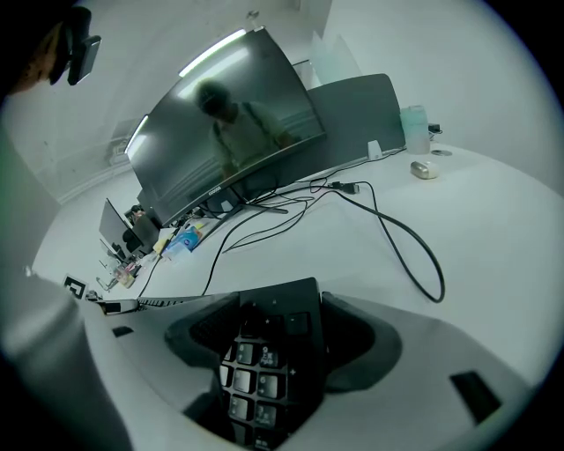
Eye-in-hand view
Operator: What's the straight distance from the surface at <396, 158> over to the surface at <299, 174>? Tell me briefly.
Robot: About 11.5 in apart.
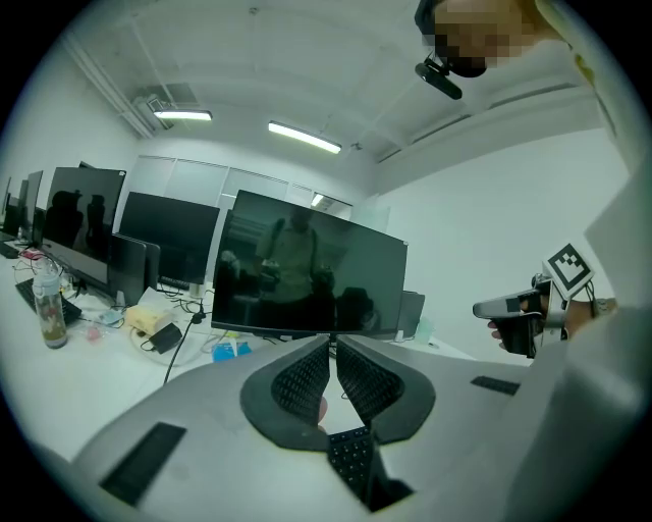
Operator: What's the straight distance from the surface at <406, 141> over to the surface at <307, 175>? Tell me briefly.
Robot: About 81.6 in apart.
